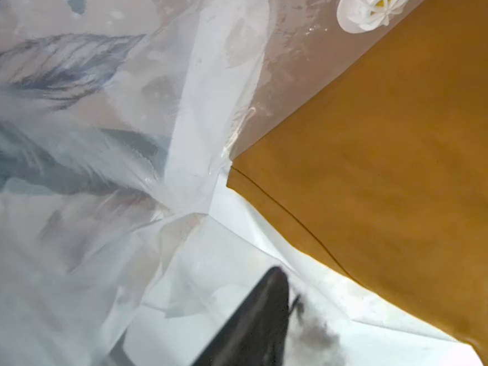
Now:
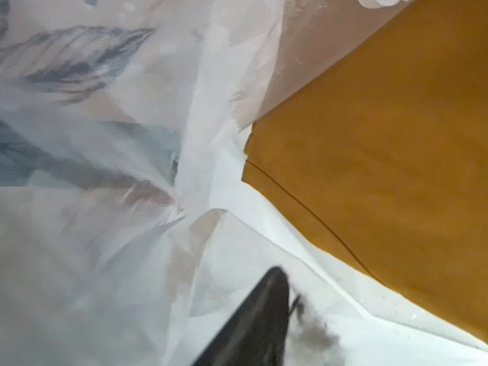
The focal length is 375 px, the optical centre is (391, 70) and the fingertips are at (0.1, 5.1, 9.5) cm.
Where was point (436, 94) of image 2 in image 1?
[411, 102]
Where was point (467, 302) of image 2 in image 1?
[436, 299]
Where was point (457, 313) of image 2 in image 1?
[427, 309]
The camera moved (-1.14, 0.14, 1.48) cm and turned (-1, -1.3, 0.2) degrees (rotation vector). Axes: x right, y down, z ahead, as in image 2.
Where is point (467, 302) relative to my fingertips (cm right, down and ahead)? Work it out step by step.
In image 1: (436, 299)
Lens distortion: small
With the camera's turn undone = (436, 299) rotated by (1, 1.3, -0.2) degrees = (445, 291)
Disparity in x = 445 - 467 = -22 px
Pixels from centre = 445 - 391 = 54 px
Depth = (focal length · move right - pixels from centre · move ahead) / disparity = (375 · (-1.14) - 54 · 1.48) / (-22) = (-427.5 - 79.92) / (-22) = -507.42 / (-22) = 23.1 cm
Right of the camera ≈ 4.6 cm
Down from the camera ≈ 13.4 cm
Offset = (right, down, depth) - fingertips = (4.6, 13.4, 23.1) - (0.1, 5.1, 9.5) = (4.5, 8.3, 13.6) cm
Between the fingers? no
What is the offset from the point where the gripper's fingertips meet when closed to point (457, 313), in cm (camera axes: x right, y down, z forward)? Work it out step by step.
In image 1: (427, 309)
Lens distortion: small
With the camera's turn undone = (427, 309) rotated by (1, 1.3, -0.2) degrees = (436, 300)
Disparity in x = 436 - 457 = -21 px
Pixels from centre = 436 - 391 = 45 px
Depth = (focal length · move right - pixels from centre · move ahead) / disparity = (375 · (-1.14) - 45 · 1.48) / (-21) = (-427.5 - 66.6) / (-21) = -494.1 / (-21) = 23.5 cm
Right of the camera ≈ 4.1 cm
Down from the camera ≈ 14.2 cm
Offset = (right, down, depth) - fingertips = (4.1, 14.2, 23.5) - (0.1, 5.1, 9.5) = (4.0, 9.1, 14.0) cm
Between the fingers? no
